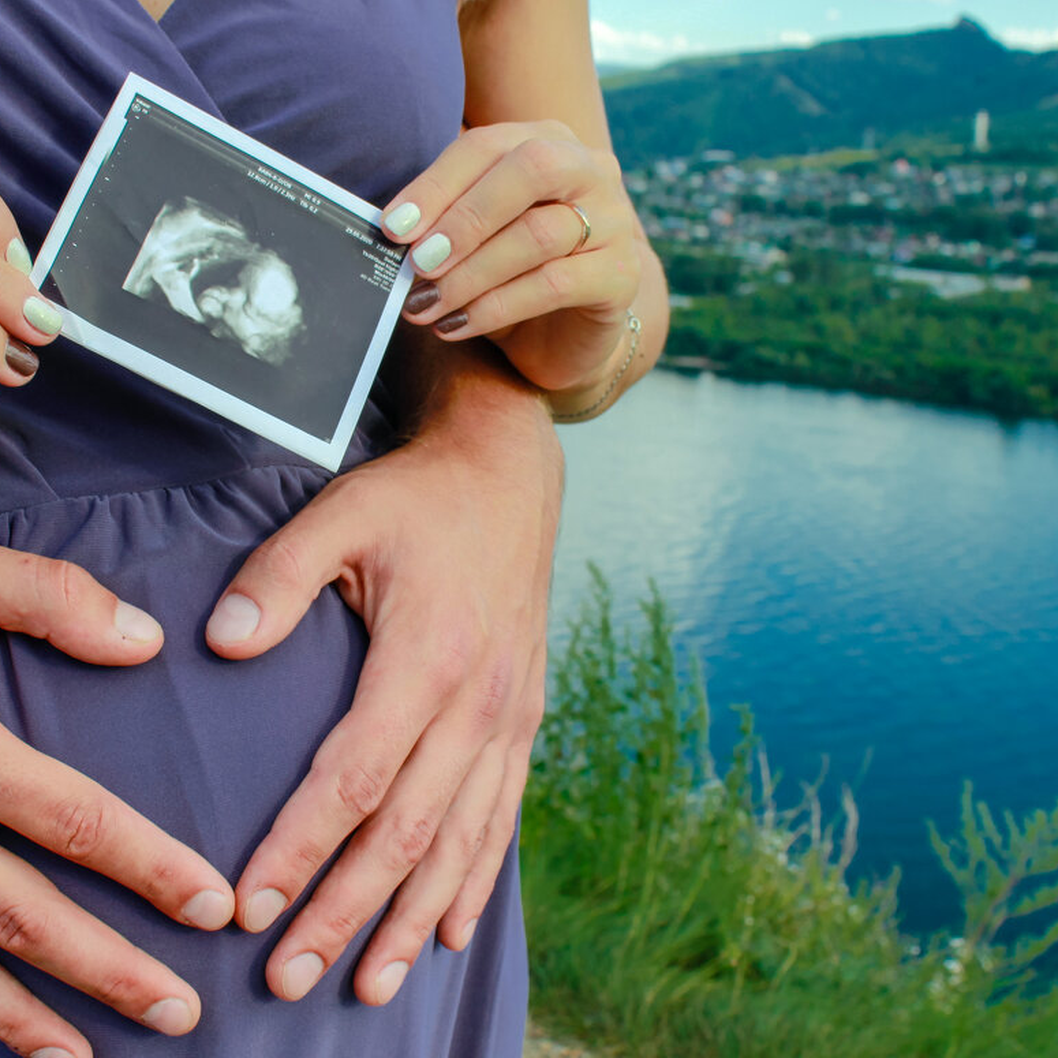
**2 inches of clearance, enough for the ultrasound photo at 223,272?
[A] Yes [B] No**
B

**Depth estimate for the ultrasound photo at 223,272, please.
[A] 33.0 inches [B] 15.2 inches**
B

